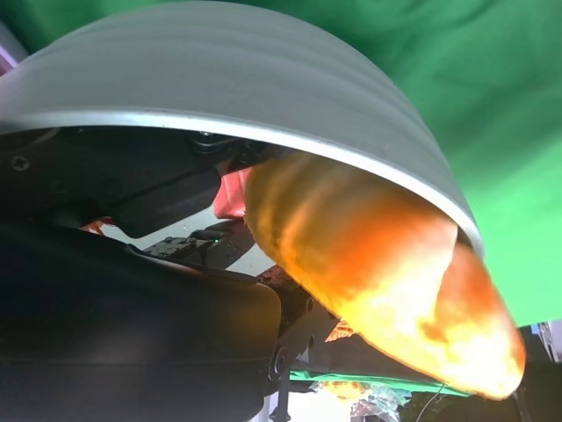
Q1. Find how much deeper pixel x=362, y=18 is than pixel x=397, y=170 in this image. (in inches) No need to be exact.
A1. 3 inches

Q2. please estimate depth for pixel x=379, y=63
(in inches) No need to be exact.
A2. 6 inches

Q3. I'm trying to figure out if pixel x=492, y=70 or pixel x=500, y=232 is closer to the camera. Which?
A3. pixel x=492, y=70

